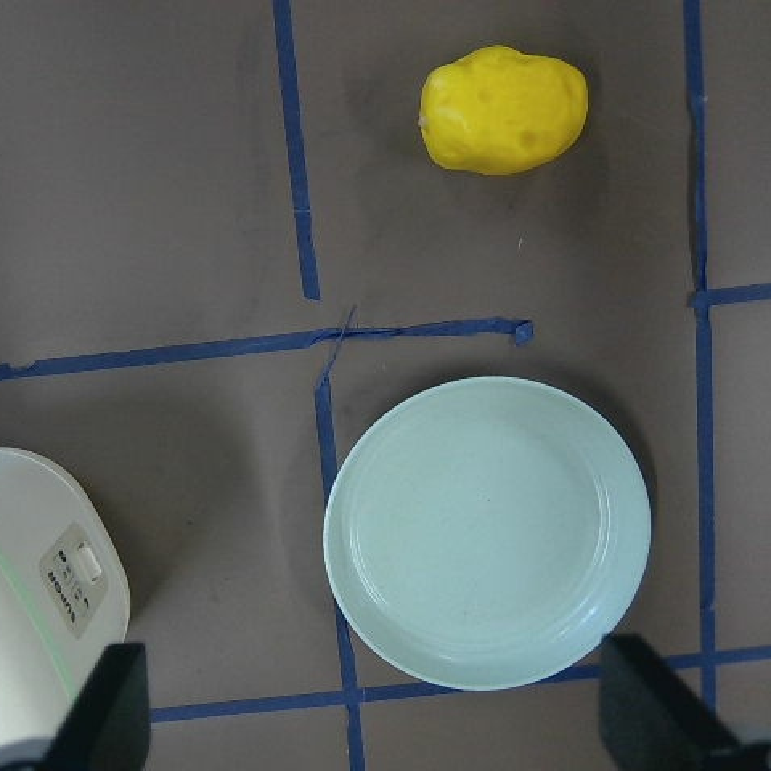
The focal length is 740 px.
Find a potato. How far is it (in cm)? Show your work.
Position in the image: (501, 108)
Endpoints: (420, 110), (588, 110)
Apparent size = 588 - 420 = 168 px
Actual size ≈ 9.0 cm
Distance = focal length * actual size / apparent size = 740 * 9.0 / 168 = 39.6 cm
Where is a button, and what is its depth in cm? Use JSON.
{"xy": [90, 561], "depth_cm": 40.3}
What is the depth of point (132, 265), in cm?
45.0
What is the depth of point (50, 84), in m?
0.433
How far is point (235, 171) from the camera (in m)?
0.442
